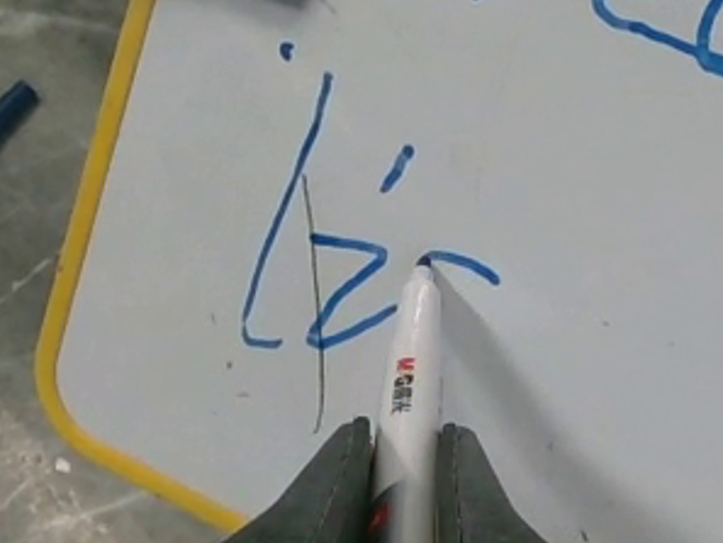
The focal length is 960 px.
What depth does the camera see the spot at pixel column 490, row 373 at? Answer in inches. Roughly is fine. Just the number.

8

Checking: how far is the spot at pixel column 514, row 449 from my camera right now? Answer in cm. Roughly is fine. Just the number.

20

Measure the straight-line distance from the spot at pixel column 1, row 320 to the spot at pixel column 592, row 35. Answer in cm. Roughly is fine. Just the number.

37

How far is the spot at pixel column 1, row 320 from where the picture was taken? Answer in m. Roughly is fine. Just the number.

0.48

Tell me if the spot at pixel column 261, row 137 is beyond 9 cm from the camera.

yes

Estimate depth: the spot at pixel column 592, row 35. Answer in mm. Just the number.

185

